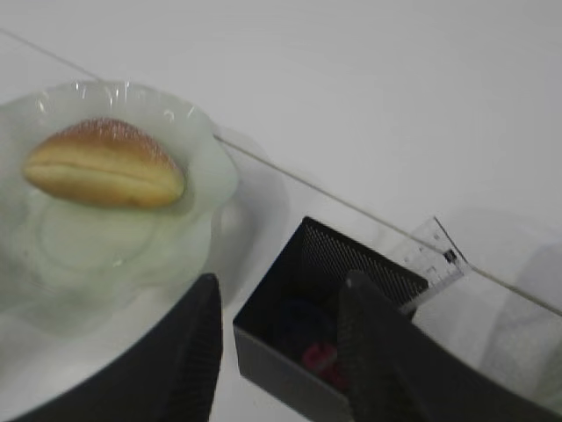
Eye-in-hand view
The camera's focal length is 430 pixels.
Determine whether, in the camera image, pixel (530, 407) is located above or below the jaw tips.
below
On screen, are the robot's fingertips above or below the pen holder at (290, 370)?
above
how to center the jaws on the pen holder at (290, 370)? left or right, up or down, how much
right by 0.2 inches, down by 3.4 inches
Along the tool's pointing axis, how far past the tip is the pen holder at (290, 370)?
2.0 inches
